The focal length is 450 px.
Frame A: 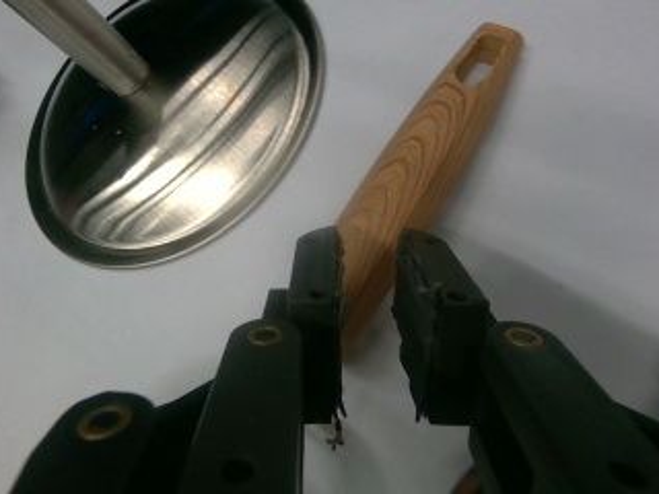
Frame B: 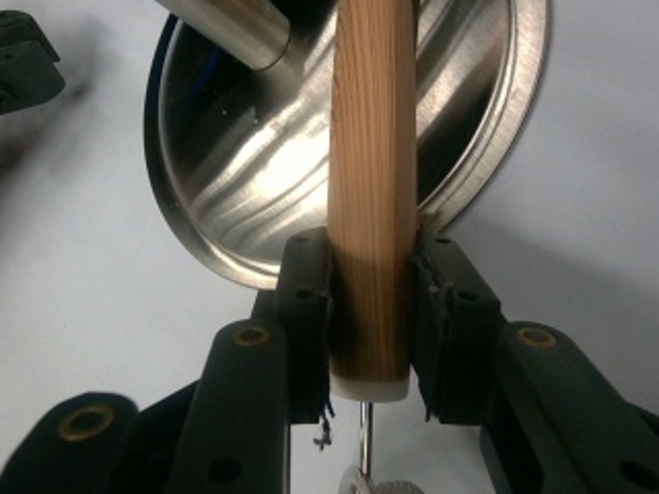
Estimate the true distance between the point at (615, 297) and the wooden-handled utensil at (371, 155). It comes to 2.5 in.
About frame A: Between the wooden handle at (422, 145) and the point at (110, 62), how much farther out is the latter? Something like 1.3 in.
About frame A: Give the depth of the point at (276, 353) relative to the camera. Maybe 2.6 in.
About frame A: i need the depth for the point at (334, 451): Approximately 5.0 in.
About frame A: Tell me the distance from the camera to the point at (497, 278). Around 5.0 in.
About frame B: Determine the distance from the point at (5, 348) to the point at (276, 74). ~7.5 in
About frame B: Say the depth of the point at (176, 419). Maybe 2.6 in.
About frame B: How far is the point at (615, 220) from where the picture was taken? Looks like 4.0 in.
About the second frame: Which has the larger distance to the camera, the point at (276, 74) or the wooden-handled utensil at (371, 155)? the point at (276, 74)
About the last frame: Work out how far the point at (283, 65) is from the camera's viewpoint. It's roughly 5.9 in from the lens.
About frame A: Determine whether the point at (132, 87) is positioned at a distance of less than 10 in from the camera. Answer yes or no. yes
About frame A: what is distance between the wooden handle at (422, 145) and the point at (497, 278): Looks like 1.7 in.
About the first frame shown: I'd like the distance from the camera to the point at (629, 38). I'd say 5.5 in.
